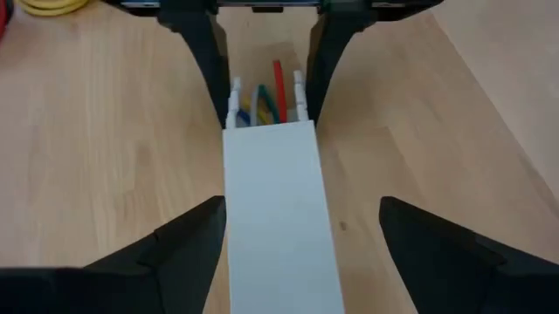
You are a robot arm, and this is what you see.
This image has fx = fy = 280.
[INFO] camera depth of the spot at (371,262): 17.5 cm
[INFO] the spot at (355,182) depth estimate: 19.3 cm
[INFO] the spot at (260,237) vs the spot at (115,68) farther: the spot at (115,68)
